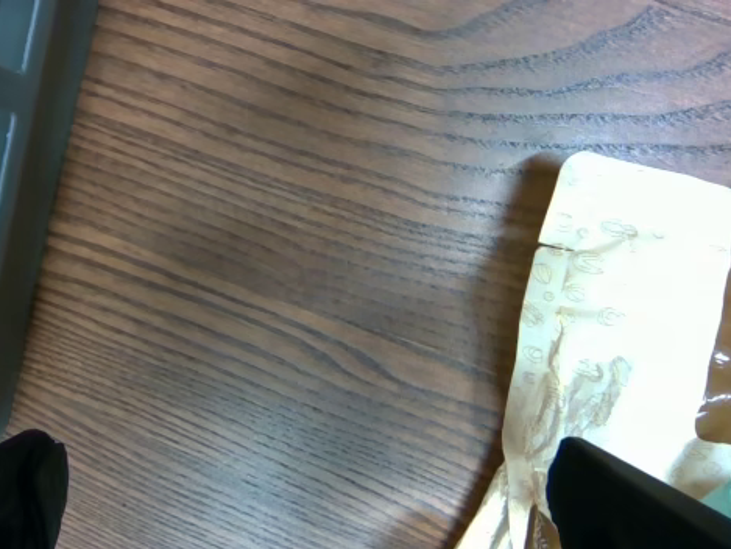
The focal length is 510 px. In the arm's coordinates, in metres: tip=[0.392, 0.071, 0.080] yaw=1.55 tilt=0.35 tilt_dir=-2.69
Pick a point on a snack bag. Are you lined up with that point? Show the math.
Snack bag: pixel (656, 367)
Going straight down, the gripper lands at: (337, 344)
Error right in the picture ≈ 0.081 m
Error up in the picture ≈ 0.011 m (measured parallel to the ground, though from here the point appears below the landing spot)
Picture right, in the arm's axes = (cos(yaw), sin(yaw)) = (cos(1.55), sin(1.55)) = (0.021, 1.000)
Picture up, in the arm's axes = (-sin(yaw), cos(yaw)) = (-1.000, 0.021)
Move = error right × picture right + error up × picture up = 0.081 × (0.021, 1.000) + 0.011 × (-1.000, 0.021) = (-0.009, 0.081) m
Target = tip + move = (0.392, 0.071) + (-0.009, 0.081) = (0.383, 0.152) m
Length of the move = √((-0.009)² + 0.081²) = 0.081 m
Lined up (within 0.02 m)? 0.081 ≥ 0.02, so no
